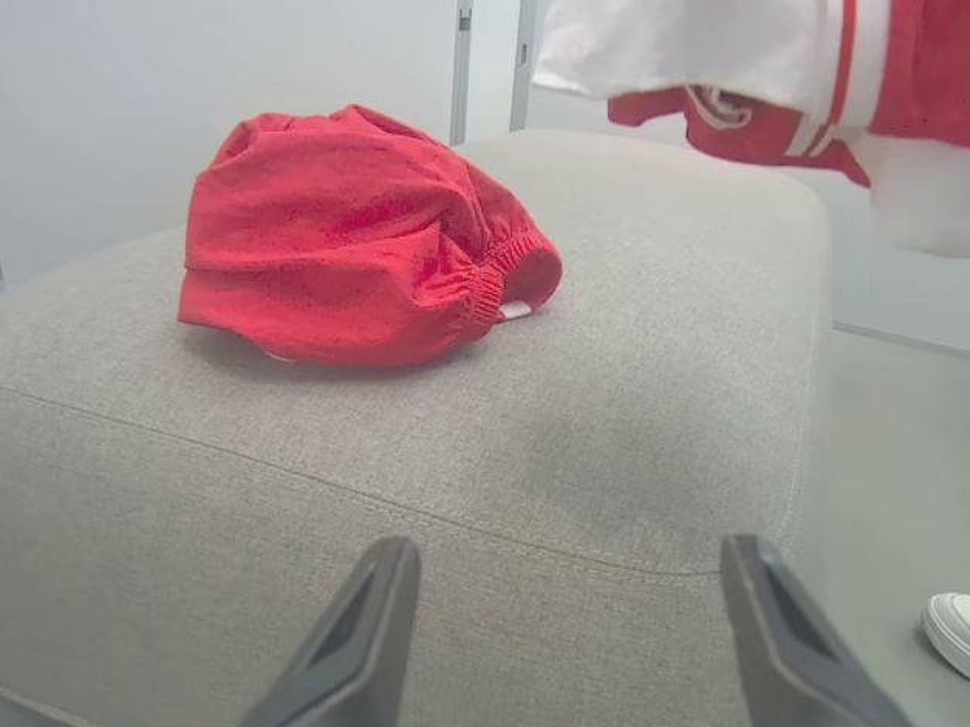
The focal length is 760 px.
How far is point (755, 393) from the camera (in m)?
0.44
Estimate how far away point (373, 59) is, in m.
1.22
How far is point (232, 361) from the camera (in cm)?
38.4
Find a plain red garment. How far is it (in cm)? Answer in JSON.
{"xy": [365, 248], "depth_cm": 35.8}
